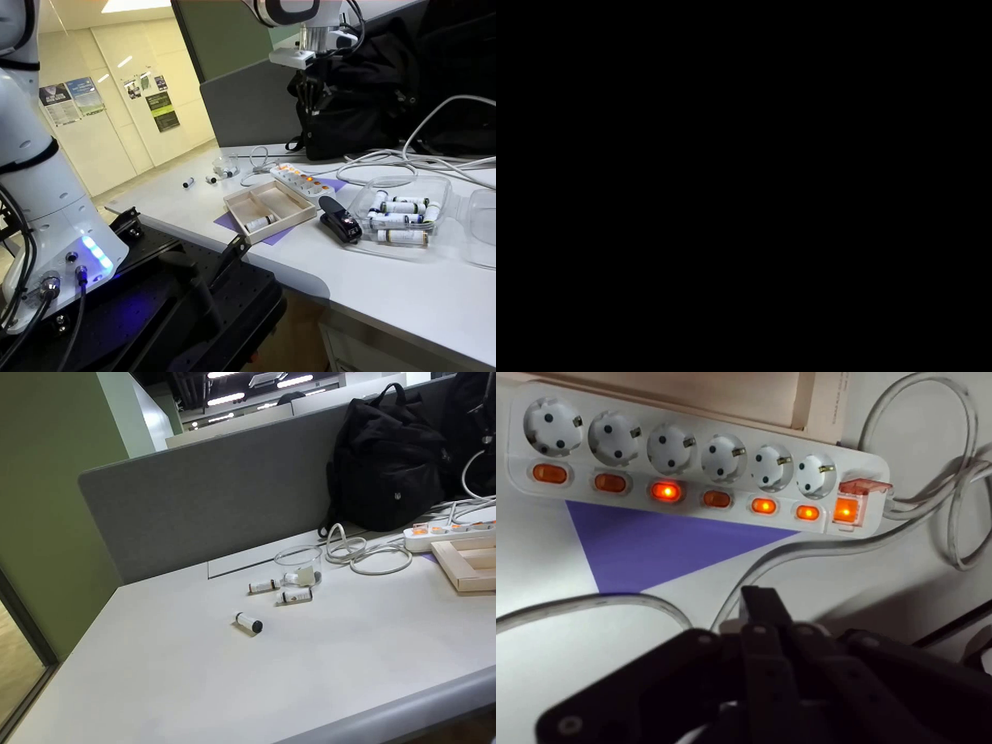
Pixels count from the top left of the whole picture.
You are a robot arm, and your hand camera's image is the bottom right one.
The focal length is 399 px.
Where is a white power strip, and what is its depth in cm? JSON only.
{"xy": [686, 458], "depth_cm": 31.7}
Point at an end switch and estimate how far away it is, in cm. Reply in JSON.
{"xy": [845, 510], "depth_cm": 35.1}
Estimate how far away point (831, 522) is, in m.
0.35
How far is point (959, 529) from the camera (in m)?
0.45
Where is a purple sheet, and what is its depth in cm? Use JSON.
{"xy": [664, 545], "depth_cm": 35.2}
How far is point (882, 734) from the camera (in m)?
0.08
